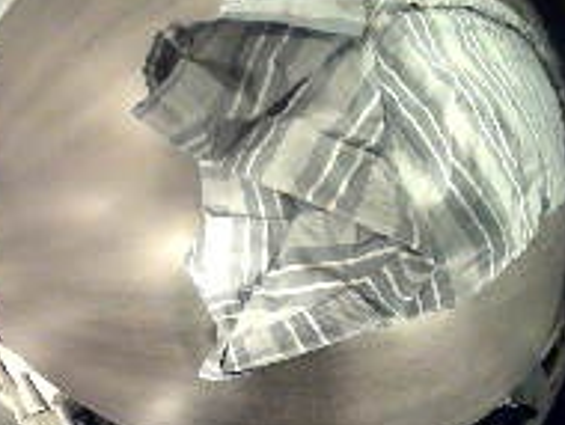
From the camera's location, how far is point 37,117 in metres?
0.175

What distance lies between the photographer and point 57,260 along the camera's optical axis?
0.195m

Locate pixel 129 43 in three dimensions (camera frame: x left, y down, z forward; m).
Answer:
(0.144, -0.189, 0.163)

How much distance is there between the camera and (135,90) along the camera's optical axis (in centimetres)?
16.9

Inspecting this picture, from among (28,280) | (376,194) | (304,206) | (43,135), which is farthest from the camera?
(28,280)

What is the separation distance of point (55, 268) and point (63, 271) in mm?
25

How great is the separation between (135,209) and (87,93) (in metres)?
0.159

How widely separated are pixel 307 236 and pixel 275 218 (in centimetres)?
2.4

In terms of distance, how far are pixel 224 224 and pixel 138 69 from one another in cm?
18.0

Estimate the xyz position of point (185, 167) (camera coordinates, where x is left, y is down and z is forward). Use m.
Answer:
(0.080, -0.039, 0.175)

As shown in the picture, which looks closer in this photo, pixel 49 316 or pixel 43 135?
pixel 43 135

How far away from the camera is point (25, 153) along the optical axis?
0.182 m

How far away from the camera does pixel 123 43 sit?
16.3cm

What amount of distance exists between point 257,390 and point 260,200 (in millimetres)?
197

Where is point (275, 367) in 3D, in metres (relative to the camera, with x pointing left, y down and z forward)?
(-0.003, 0.146, 0.189)

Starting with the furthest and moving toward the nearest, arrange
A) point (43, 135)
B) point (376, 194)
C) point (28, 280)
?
1. point (28, 280)
2. point (43, 135)
3. point (376, 194)

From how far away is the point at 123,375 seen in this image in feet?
0.679

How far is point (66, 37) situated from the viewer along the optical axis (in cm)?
16.1

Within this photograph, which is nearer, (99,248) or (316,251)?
(316,251)

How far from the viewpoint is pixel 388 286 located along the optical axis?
12.9 centimetres

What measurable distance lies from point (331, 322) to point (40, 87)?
457mm

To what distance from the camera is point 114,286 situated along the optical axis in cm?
19.1

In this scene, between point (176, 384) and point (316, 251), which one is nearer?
point (316, 251)
